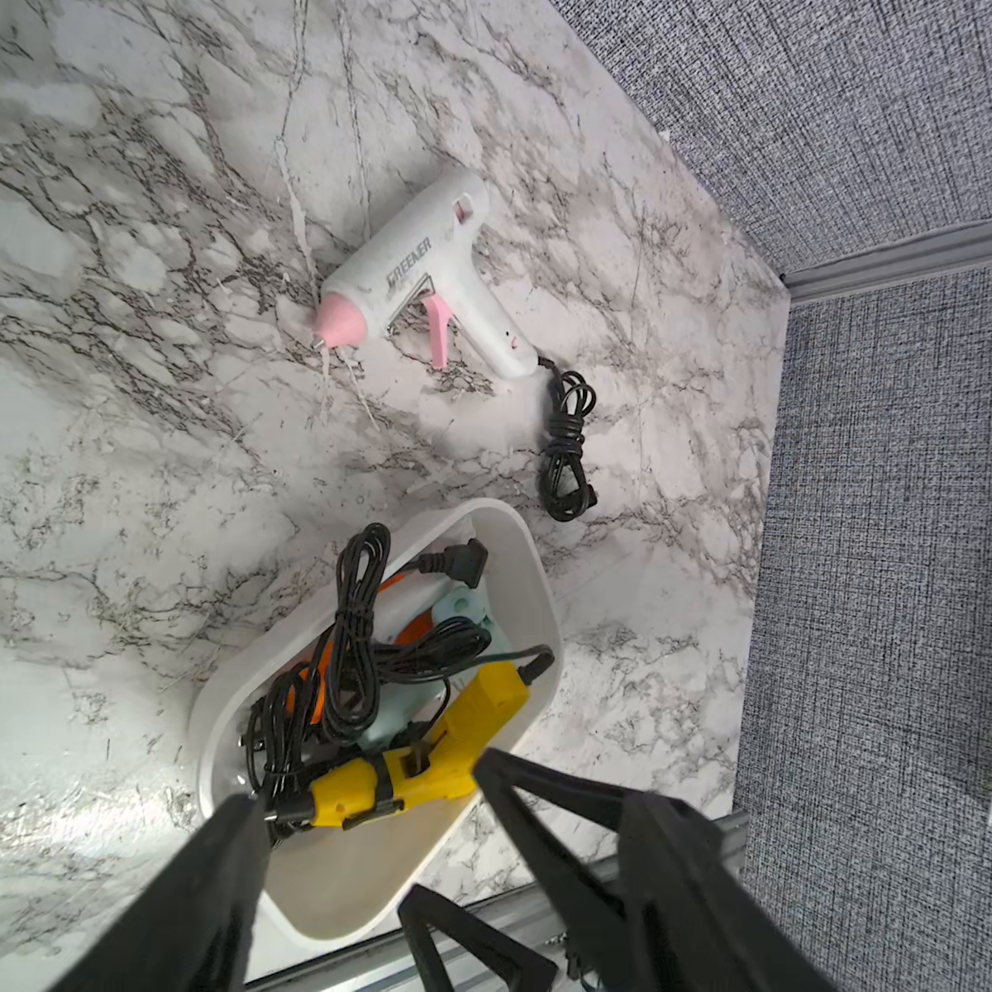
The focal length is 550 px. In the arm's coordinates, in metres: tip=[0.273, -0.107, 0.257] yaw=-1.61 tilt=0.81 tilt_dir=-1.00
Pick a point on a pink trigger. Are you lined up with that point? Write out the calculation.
Pink trigger: pixel (436, 304)
Going straight down, the gripper lands at: (120, 597)
Error right in the picture: about 0.185 m
Error up in the picture: about 0.165 m
Picture right, in the arm's axes = (cos(yaw), sin(yaw)) = (cos(-1.61), sin(-1.61)) = (-0.039, -0.999)
Picture up, in the arm's axes = (-sin(yaw), cos(yaw)) = (0.999, -0.039)
Move = error right * picture right + error up * picture up = 0.185 * (-0.039, -0.999) + 0.165 * (0.999, -0.039) = (0.158, -0.191) m
Goal = tip + move = (0.273, -0.107) + (0.158, -0.191) = (0.431, -0.298) m
Distance to move = sqrt(0.158^2 + (-0.191)^2) = 0.248 m
Lined up (within 0.02 m)? 0.248 >= 0.02, so no
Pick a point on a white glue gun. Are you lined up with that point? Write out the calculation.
White glue gun: pixel (413, 259)
Going straight down, the gripper lands at: (120, 597)
Error right in the picture: about 0.152 m
Error up in the picture: about 0.180 m
Picture right, in the arm's axes = (cos(yaw), sin(yaw)) = (cos(-1.61), sin(-1.61)) = (-0.039, -0.999)
Picture up, in the arm's axes = (-sin(yaw), cos(yaw)) = (0.999, -0.039)
Move = error right * picture right + error up * picture up = 0.152 * (-0.039, -0.999) + 0.180 * (0.999, -0.039) = (0.174, -0.159) m
Goal = tip + move = (0.273, -0.107) + (0.174, -0.159) = (0.447, -0.266) m
Distance to move = sqrt(0.174^2 + (-0.159)^2) = 0.236 m
Lined up (within 0.02 m)? 0.236 >= 0.02, so no
